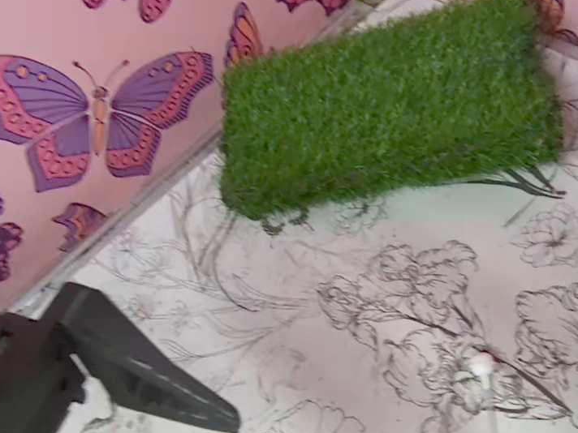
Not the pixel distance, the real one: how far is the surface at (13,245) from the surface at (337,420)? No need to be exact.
47 cm

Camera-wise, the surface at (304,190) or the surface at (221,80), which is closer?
the surface at (304,190)

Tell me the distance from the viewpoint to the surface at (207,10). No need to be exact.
70 cm

